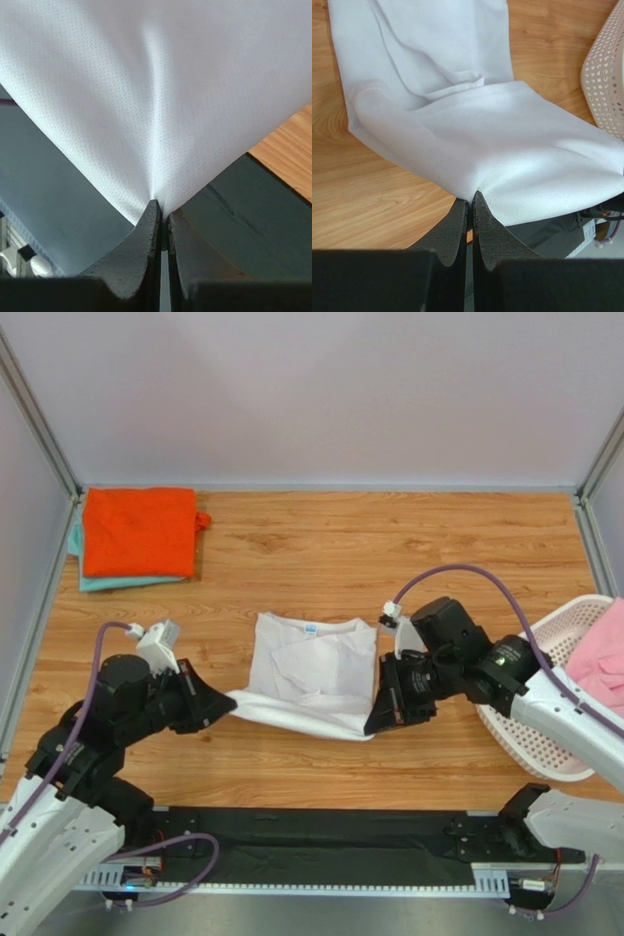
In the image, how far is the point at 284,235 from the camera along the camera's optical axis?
312 mm

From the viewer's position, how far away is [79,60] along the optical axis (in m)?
0.15

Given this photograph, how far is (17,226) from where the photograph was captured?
30.32 inches

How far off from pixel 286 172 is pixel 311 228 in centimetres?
4.8

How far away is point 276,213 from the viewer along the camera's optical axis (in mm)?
310

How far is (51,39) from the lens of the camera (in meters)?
0.16

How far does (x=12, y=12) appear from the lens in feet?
0.53

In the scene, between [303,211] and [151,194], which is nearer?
[151,194]

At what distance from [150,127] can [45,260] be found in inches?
26.40

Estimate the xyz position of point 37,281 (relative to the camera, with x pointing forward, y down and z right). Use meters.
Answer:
(0.034, 0.011, -0.010)

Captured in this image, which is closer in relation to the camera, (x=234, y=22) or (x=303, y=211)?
(x=234, y=22)

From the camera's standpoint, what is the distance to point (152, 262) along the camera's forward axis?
0.08 meters

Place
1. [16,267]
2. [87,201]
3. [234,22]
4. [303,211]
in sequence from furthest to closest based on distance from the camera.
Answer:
[16,267], [87,201], [303,211], [234,22]

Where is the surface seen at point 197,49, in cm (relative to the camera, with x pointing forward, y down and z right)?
(16.1, -4.6, 1.8)

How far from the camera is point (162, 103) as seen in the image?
0.482 ft

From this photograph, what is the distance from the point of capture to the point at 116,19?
16.1 centimetres

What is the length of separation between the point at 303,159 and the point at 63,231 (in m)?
0.45

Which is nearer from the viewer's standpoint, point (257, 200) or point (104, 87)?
point (104, 87)

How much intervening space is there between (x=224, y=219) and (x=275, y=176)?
0.07 meters

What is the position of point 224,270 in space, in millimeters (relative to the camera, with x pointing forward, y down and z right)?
(33, 10, 6)

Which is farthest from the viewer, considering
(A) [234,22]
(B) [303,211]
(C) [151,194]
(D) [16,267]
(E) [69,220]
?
(D) [16,267]

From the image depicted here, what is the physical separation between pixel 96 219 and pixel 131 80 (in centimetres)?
40.3

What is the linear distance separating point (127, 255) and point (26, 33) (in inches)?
4.54
